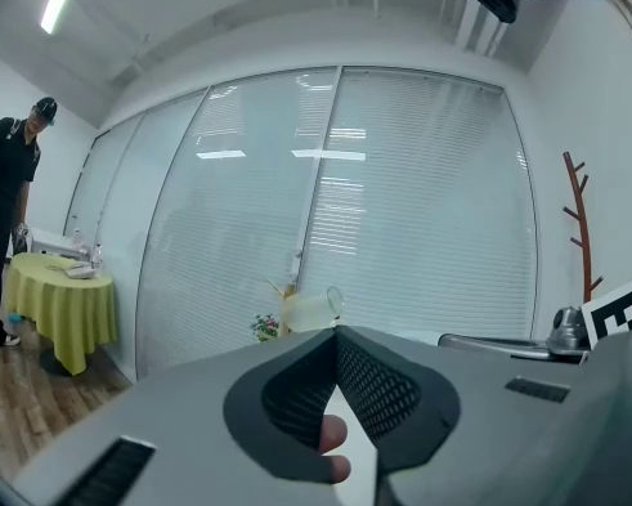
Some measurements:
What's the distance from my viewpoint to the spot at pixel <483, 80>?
Approximately 62.6 cm.

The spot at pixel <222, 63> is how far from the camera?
Looks like 117.8 cm.

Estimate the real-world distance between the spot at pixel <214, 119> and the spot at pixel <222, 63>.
Roughly 74.0 cm in a straight line.

